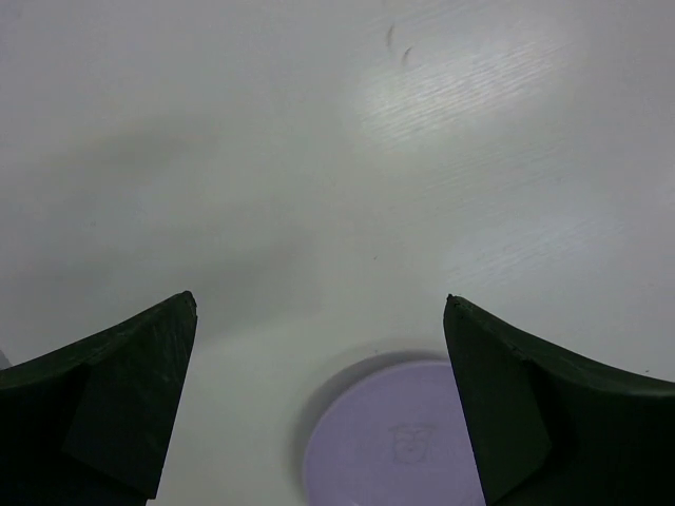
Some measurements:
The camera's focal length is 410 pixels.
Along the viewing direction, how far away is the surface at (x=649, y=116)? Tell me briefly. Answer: 0.310 m, roughly.
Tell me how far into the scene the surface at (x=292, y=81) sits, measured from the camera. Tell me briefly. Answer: I'd say 0.275 m.
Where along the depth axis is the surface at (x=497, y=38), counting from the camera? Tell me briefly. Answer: The depth is 0.283 m.
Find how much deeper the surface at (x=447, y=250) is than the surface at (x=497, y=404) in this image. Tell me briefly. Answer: Around 0.225 m deeper.
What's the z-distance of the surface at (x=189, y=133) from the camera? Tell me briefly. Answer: Close to 0.280 m.
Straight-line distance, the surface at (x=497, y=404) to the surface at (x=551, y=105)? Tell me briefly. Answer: approx 0.274 m
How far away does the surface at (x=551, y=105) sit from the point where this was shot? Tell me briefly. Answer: The camera is 0.301 m from the surface at (x=551, y=105).
